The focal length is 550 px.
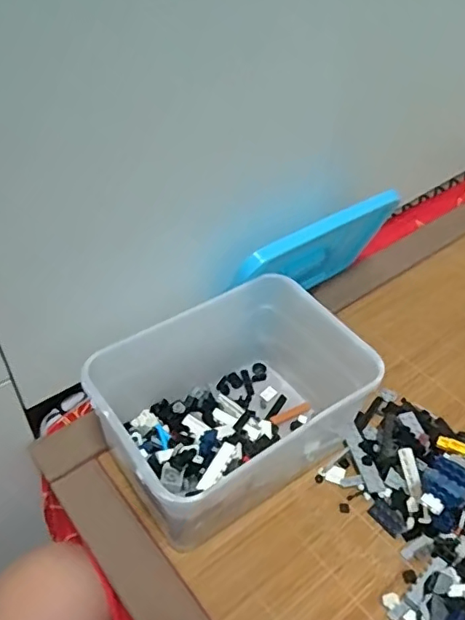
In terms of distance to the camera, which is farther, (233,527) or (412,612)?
(233,527)

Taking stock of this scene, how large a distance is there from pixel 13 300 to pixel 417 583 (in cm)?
39.0

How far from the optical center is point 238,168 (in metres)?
0.529

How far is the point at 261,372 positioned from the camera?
1.946 ft

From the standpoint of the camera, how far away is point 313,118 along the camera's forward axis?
54.9 cm

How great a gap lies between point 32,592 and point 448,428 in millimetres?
407

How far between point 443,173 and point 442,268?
153 millimetres

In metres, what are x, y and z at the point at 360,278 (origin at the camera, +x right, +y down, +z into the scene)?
(0.163, -0.040, 0.709)

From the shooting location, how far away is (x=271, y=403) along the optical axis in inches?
22.14

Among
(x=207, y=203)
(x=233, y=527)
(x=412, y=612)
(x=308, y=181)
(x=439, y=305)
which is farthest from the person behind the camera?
(x=439, y=305)

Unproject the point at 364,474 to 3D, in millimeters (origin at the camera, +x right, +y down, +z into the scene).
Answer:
(121, 151, 503)

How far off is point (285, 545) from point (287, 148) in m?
0.367

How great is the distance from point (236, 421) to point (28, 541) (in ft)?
0.800

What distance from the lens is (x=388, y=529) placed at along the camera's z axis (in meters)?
0.476

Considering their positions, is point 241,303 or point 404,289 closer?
point 241,303

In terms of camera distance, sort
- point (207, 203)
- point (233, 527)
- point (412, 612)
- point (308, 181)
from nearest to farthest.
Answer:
point (412, 612) → point (233, 527) → point (207, 203) → point (308, 181)

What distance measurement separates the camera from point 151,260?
0.511 meters

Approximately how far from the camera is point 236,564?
0.447 m

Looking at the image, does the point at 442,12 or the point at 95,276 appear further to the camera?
the point at 442,12

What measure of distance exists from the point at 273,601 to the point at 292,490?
0.322 feet

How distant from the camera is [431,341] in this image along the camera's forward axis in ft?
2.096

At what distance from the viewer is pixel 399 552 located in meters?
0.460

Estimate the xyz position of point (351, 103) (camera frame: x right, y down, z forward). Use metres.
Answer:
(0.120, -0.210, 0.570)
